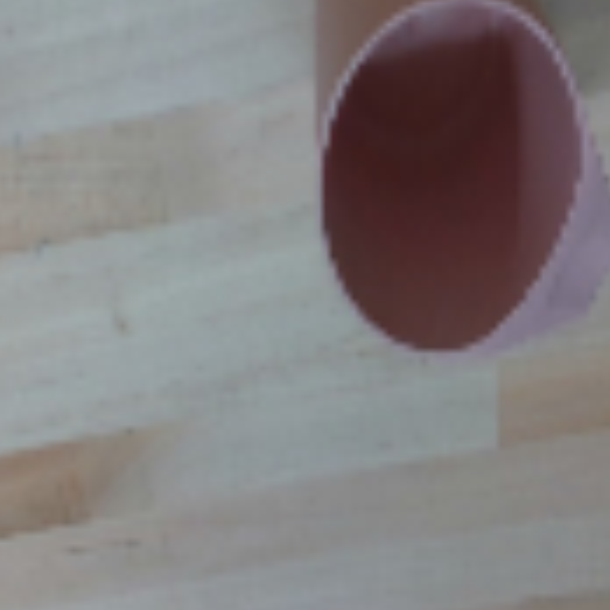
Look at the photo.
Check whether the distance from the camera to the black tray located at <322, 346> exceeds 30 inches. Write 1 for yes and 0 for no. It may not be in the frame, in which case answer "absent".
absent
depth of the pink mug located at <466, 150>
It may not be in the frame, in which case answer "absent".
approx. 12.9 inches
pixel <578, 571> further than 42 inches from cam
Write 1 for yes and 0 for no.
0
